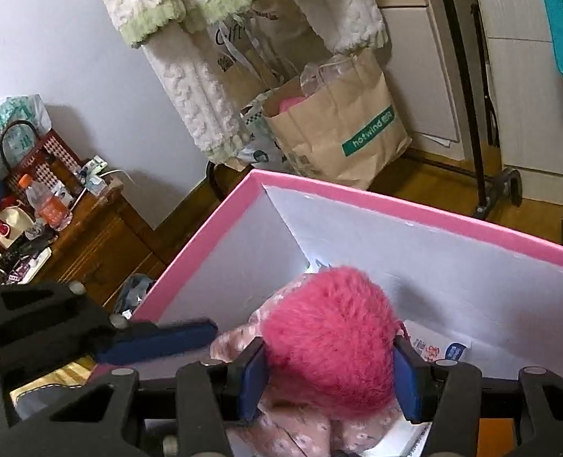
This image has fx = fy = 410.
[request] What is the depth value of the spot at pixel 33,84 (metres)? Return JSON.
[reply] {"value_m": 0.995}
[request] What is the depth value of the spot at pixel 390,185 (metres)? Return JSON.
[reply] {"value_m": 1.232}
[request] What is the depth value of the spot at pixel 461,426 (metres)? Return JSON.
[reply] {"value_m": 0.066}
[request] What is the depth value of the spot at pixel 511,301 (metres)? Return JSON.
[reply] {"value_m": 0.160}
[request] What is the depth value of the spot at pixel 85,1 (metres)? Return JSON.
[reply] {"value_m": 1.002}
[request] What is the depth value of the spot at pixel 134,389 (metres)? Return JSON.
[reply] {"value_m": 0.090}
